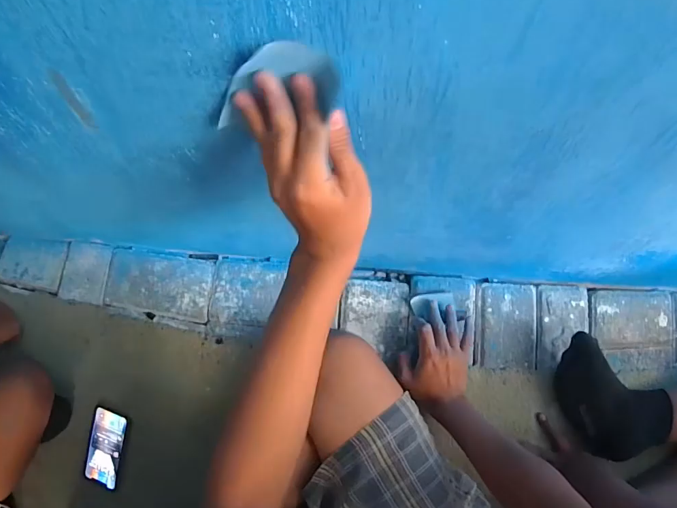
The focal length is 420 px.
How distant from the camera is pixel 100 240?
2.232 feet

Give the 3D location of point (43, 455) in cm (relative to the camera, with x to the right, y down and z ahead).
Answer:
(-53.0, 37.0, 55.0)

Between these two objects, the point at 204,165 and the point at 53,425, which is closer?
the point at 204,165

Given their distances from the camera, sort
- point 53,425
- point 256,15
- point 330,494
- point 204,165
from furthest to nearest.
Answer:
point 53,425
point 330,494
point 204,165
point 256,15

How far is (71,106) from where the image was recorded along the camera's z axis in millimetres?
315

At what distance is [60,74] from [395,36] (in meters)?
0.27

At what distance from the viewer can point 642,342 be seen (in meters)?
0.60

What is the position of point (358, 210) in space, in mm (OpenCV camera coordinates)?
(15, -34, 325)

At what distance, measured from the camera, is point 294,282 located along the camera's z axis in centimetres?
34.3

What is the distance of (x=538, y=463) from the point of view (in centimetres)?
39.8

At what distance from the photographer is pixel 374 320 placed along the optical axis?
642 mm

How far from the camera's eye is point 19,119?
33.1cm

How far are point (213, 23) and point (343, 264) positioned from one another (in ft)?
0.68

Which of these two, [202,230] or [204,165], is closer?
[204,165]

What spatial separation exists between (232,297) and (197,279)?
0.07 m

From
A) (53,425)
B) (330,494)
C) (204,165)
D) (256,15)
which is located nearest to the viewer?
(256,15)

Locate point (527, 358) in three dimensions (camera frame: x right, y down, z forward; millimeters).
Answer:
(305, 169, 610)

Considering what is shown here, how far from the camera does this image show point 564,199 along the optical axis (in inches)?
15.33

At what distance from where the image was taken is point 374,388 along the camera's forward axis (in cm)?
47.9

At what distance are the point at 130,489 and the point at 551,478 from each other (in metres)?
0.62

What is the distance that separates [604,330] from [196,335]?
695 millimetres

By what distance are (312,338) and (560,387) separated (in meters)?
0.47
